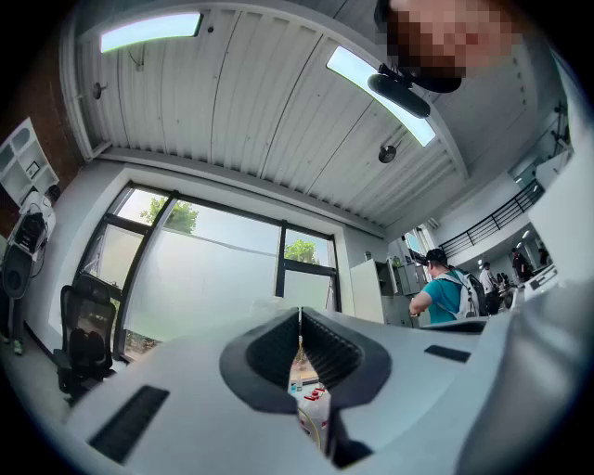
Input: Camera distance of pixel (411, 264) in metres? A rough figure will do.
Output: 1.6 m
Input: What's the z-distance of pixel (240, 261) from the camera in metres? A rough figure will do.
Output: 1.6 m
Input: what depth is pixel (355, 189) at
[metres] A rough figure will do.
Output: 1.9 m
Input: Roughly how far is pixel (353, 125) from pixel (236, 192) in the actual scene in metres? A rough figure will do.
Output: 1.5 m
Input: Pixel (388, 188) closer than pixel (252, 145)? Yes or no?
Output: no
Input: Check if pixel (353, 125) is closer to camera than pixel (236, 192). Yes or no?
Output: yes
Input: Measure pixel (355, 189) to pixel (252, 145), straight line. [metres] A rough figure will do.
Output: 1.5 m
